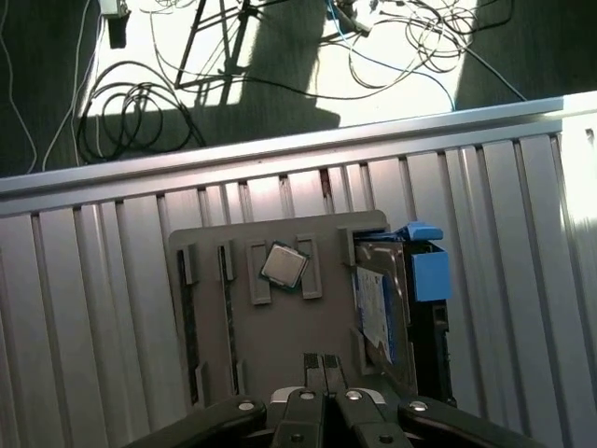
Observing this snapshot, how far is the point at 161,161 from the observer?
35.6cm

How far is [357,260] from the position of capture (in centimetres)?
31.9

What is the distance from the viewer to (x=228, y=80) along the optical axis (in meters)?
1.21

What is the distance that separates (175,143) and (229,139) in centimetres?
17.4

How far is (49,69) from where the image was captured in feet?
3.92

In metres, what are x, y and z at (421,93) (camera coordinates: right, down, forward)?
(0.412, -0.455, 1.234)

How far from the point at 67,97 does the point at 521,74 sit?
1520mm

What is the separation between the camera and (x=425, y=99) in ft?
4.05

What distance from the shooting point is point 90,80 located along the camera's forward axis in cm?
119.8

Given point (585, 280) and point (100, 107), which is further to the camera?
point (100, 107)

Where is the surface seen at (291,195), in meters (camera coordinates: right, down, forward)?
(-0.007, -0.033, 0.362)

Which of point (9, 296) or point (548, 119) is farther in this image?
point (548, 119)

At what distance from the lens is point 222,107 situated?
3.963 ft

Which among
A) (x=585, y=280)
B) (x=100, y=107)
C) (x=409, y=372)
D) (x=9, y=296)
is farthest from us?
(x=100, y=107)

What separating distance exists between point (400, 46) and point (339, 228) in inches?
44.10

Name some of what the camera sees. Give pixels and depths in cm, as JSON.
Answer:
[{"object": "ribbed metal tabletop", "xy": [93, 308], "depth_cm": 34.8}, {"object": "grey holder plate", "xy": [280, 327], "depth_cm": 34.7}, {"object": "disk", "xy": [378, 313], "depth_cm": 26.8}, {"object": "blue plastic rail", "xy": [424, 271], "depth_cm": 20.1}, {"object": "square processor chip", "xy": [283, 266], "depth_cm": 33.8}]

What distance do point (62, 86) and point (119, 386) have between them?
1213mm

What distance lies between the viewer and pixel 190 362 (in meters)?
0.33
